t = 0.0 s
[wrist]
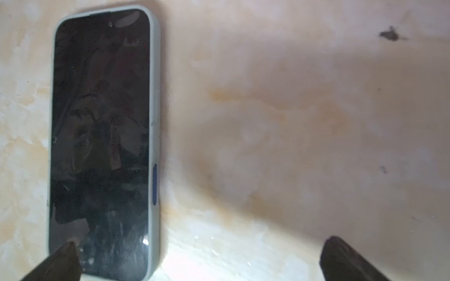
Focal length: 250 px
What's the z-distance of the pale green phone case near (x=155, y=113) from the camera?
about 14.0 centimetres
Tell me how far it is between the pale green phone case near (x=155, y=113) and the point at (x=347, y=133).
about 10.0 centimetres
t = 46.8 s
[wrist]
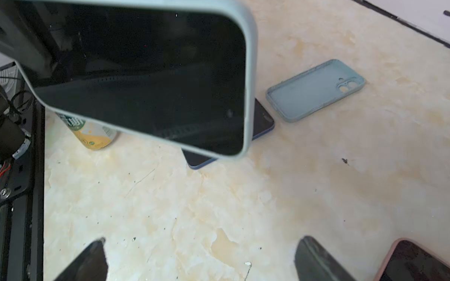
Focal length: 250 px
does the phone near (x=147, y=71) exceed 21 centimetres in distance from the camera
no
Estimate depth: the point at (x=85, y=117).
about 15.1 centimetres
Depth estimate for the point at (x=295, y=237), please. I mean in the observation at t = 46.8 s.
about 31.5 centimetres
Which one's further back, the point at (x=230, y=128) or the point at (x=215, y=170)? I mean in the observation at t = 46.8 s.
the point at (x=215, y=170)
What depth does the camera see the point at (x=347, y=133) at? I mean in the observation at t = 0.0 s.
about 12.9 centimetres
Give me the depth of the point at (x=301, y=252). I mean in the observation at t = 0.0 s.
about 13.6 centimetres
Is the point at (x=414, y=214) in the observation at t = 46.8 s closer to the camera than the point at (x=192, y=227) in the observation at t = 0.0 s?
no
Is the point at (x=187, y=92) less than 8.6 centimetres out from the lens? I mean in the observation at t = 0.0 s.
no
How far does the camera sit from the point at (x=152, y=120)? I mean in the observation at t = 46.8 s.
about 13.0 centimetres
